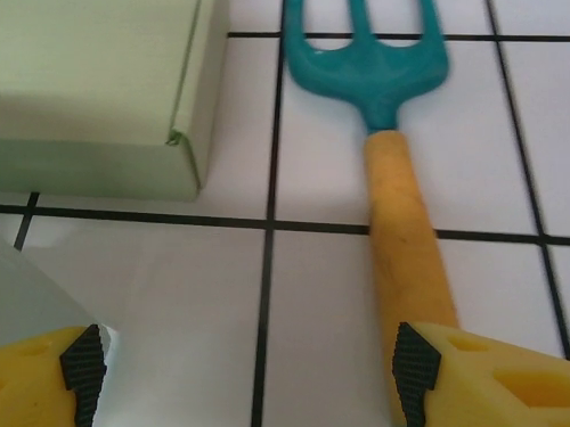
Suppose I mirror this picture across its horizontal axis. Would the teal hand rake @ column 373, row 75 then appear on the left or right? Right
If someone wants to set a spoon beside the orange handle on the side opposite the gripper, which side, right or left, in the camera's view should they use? Right
